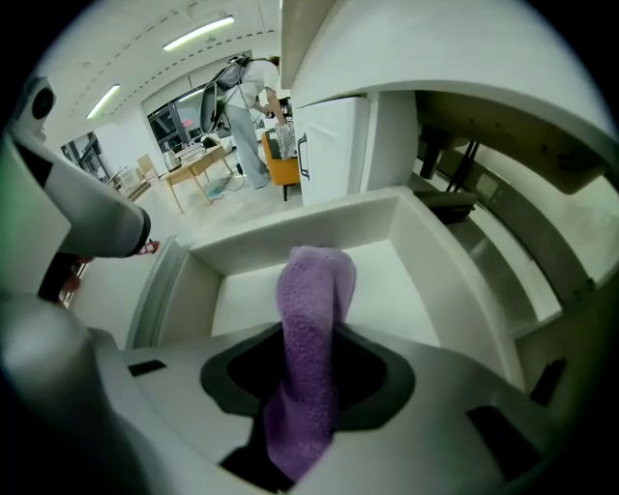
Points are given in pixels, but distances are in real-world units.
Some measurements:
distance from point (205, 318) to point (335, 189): 206 mm.
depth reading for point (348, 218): 120 mm.
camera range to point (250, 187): 1411 mm.
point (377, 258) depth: 137 mm.
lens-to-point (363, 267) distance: 136 mm.
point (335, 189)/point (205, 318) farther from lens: Point (335, 189).
